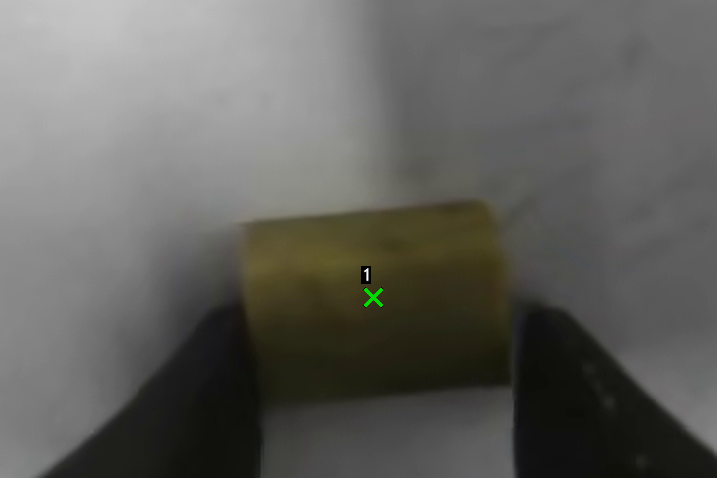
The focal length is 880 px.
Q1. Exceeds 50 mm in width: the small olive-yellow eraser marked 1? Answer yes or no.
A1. No.

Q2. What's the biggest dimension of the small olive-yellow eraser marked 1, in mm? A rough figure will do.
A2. ~33 mm.

